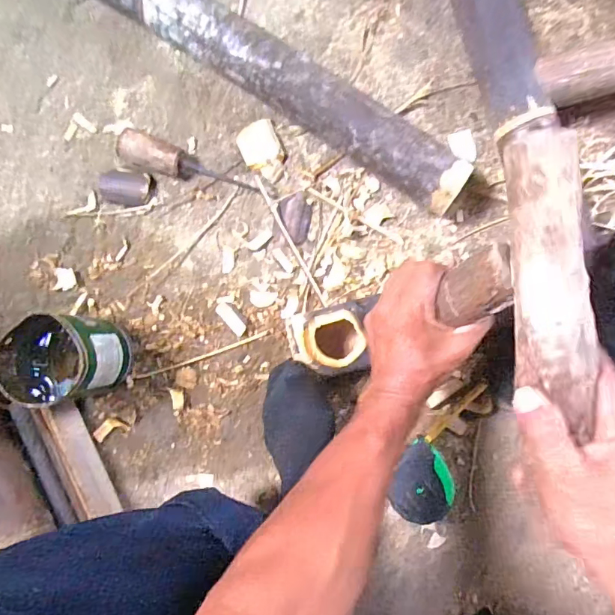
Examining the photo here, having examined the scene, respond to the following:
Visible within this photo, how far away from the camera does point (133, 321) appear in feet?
1.970

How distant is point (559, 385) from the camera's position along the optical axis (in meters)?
0.303

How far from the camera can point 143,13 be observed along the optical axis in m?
0.571

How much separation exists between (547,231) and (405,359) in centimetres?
15.6

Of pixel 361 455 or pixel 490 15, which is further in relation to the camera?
pixel 490 15

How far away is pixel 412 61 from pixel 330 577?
0.597 metres

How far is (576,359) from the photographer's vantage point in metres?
0.303

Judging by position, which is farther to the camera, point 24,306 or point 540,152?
point 24,306

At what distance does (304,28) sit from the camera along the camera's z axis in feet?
2.018

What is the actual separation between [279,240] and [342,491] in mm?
339

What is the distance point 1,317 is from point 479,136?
2.209 feet

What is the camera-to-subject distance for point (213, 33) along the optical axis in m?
0.542

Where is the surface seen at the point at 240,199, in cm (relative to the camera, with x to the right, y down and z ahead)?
(-8.9, -14.2, 60.1)

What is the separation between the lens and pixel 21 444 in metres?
0.584

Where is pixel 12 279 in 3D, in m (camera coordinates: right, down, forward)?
(-0.404, -0.039, 0.623)

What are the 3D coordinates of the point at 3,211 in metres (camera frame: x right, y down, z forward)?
(-0.417, -0.132, 0.624)

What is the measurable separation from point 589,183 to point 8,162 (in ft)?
2.512

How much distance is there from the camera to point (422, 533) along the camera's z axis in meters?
0.549

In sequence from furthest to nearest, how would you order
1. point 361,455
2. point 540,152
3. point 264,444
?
1. point 264,444
2. point 361,455
3. point 540,152

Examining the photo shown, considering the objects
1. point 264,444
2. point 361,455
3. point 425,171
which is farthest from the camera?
point 264,444

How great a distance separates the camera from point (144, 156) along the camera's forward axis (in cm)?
56.9

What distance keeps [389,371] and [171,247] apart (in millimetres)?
348

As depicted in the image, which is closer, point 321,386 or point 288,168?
point 321,386
